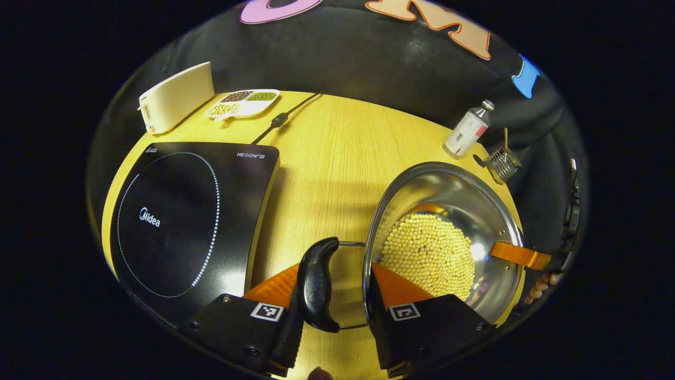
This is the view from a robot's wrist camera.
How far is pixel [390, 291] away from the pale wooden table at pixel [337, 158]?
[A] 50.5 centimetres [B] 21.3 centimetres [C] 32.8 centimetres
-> B
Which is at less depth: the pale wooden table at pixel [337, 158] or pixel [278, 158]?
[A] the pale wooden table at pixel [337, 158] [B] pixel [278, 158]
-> B
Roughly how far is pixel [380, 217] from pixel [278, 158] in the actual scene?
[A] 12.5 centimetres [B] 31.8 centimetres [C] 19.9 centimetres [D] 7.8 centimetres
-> A
